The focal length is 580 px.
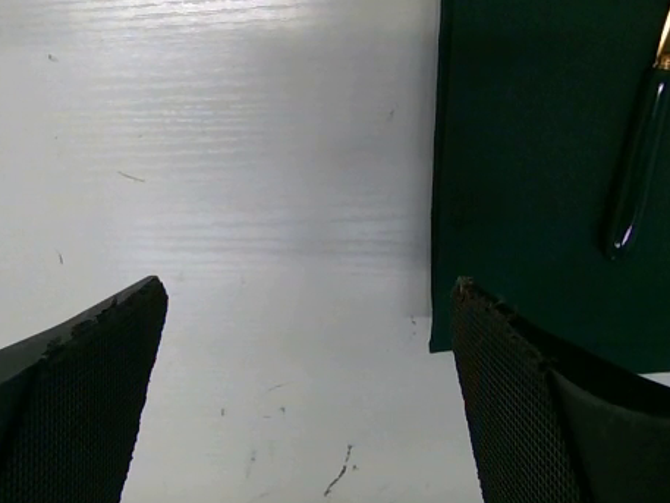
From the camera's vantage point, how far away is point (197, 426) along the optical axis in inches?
12.25

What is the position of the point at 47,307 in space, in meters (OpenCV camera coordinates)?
(-0.140, 0.027, 0.279)

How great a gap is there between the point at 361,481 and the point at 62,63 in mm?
261

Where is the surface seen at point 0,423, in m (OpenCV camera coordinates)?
(-0.044, 0.023, 0.077)

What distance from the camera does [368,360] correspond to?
0.292m

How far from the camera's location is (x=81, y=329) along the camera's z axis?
4.18 inches

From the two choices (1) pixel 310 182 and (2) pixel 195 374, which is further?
(2) pixel 195 374

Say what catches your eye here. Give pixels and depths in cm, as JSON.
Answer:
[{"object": "cloth", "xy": [562, 101], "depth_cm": 22.8}]

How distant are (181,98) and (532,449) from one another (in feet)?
0.644

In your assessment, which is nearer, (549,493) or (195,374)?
(549,493)

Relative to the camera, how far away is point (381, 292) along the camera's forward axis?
10.82 inches

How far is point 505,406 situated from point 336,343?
187 mm

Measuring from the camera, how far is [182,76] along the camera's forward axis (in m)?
0.231

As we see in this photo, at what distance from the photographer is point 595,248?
25.6 centimetres

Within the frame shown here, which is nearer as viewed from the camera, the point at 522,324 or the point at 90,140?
the point at 522,324

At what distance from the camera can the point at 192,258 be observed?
0.267 metres

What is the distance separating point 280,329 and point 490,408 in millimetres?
180

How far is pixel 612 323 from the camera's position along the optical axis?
0.895ft
